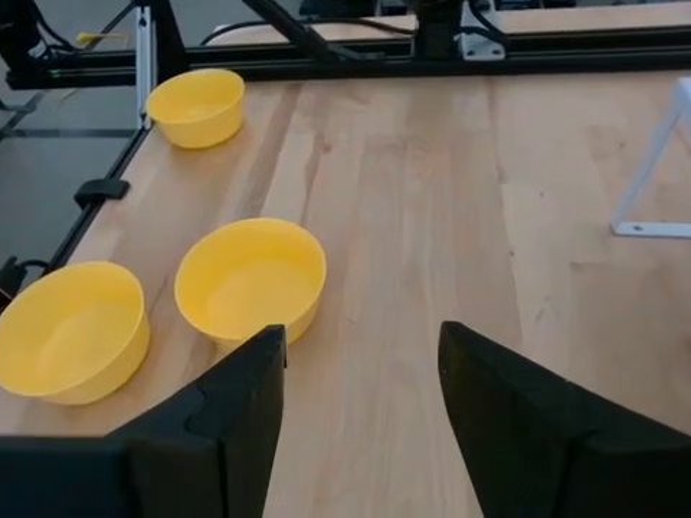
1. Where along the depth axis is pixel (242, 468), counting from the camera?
6.8 cm
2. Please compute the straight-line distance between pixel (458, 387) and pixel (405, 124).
49.3 cm
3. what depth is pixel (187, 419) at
6.1 cm
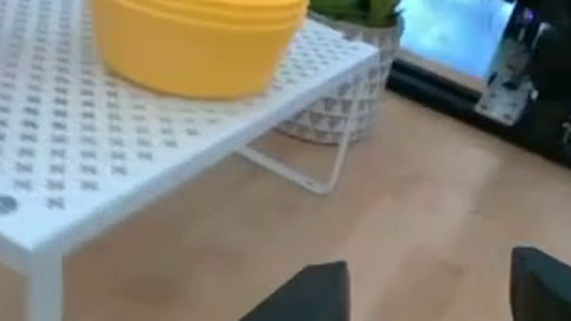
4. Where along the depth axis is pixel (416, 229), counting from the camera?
51.1 cm
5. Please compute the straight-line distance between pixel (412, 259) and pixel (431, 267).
1.6 cm
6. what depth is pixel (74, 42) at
35.8 cm
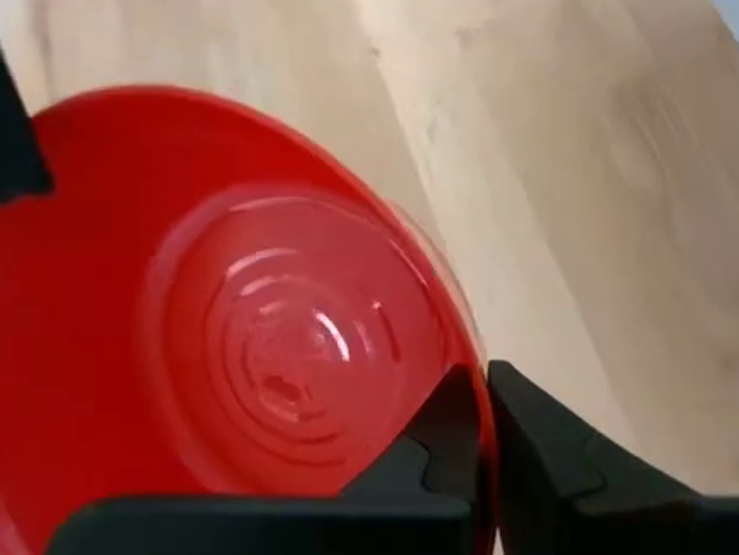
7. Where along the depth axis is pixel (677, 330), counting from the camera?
22.9 cm
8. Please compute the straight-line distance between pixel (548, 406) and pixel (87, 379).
11.3 cm
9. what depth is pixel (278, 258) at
13.6 cm
